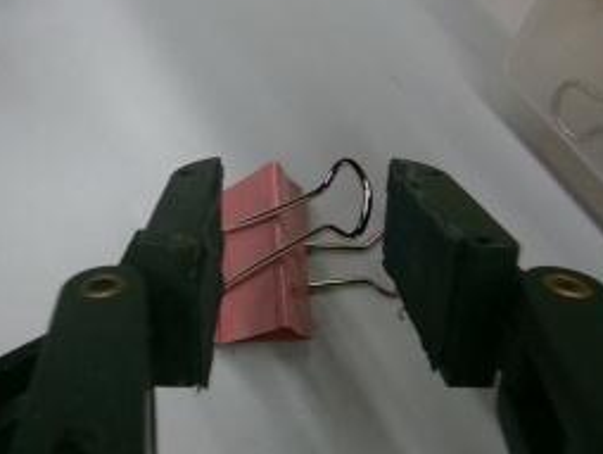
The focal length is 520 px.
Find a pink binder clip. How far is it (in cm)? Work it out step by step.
Position in the image: (264, 219)
Endpoints: (297, 187), (306, 339)
Span in the image = √((306 - 297)² + (339 - 187)²) = 152 px
Real span ≈ 4.0 cm
Depth = focal length × real span / span in the image = 520 × 4.0 / 152 = 13.7 cm
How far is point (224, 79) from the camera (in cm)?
17.3
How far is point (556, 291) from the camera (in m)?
0.067
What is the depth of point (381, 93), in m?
0.168
